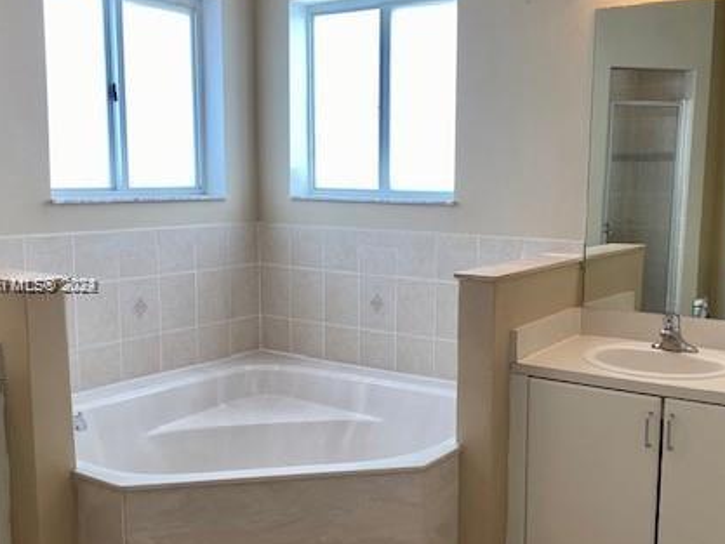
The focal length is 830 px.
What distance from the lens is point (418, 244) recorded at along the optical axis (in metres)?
3.39

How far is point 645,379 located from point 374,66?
6.44ft

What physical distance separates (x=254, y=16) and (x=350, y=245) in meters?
1.12

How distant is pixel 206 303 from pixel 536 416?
1735 millimetres

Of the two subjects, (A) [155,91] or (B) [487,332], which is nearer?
(B) [487,332]

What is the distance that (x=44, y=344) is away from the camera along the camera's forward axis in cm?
221

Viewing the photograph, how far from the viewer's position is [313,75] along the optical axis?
12.4 feet

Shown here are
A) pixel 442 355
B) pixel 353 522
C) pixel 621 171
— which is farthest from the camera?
pixel 442 355

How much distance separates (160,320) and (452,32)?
168 cm

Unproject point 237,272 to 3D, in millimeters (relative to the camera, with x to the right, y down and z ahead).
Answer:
(-561, 1, 3781)

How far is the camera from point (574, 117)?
9.60 ft

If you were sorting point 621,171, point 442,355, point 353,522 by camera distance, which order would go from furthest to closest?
point 442,355, point 621,171, point 353,522

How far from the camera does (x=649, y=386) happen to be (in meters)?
2.21

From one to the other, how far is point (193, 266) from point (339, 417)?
0.90 m

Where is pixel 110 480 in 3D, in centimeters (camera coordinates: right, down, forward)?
(-67, 55, 223)

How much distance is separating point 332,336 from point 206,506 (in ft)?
5.01

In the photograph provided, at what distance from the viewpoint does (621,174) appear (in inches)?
110

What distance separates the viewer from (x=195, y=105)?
368cm

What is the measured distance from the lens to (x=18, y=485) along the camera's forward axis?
89.8 inches

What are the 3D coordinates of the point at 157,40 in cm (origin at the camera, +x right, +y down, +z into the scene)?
(-85, -96, 351)

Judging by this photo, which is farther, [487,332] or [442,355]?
[442,355]

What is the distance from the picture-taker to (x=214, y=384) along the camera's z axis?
3492 millimetres
